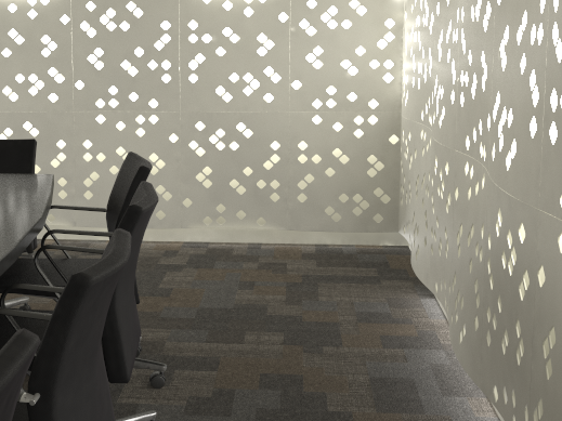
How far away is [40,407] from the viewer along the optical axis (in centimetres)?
164

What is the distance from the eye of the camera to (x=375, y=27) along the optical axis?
5120 mm

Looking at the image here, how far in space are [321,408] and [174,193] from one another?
246 cm

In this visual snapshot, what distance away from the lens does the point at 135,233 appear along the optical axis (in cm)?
233

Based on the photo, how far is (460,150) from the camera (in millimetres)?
3380

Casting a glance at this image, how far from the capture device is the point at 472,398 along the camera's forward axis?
3184mm

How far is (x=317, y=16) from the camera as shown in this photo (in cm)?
511

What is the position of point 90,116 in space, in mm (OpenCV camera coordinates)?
(-1056, -523, 5244)

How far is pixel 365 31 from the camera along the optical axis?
5.12 m

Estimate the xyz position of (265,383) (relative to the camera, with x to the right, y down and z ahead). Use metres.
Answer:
(-0.05, 0.58, 3.26)

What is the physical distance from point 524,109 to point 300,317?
186cm

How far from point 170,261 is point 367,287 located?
1.08 m

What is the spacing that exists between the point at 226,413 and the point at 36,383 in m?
1.42

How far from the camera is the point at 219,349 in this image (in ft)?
11.8

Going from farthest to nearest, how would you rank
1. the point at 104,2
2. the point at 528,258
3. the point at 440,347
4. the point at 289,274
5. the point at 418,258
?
the point at 104,2, the point at 289,274, the point at 418,258, the point at 440,347, the point at 528,258

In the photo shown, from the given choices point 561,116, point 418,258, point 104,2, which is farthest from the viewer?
point 104,2

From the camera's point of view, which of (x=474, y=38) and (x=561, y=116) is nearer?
(x=561, y=116)

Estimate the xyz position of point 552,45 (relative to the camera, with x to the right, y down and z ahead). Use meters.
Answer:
(0.59, -0.36, 2.15)

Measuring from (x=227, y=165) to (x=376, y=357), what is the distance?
1973 millimetres

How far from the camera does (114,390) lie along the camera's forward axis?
3159mm

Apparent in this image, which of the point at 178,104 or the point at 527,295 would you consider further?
the point at 178,104

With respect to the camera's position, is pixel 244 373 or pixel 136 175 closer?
pixel 136 175

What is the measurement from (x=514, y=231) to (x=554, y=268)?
0.29 m
